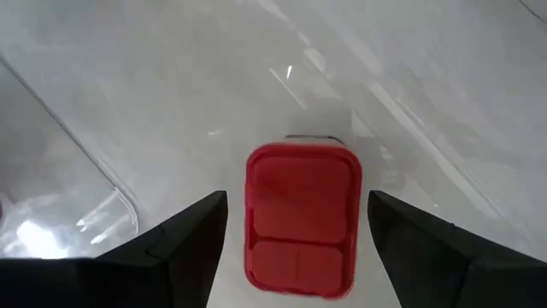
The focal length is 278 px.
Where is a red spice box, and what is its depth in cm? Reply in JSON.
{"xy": [303, 217], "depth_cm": 10.9}
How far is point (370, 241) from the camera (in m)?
0.190
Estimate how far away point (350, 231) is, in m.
0.107
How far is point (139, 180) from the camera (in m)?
0.215
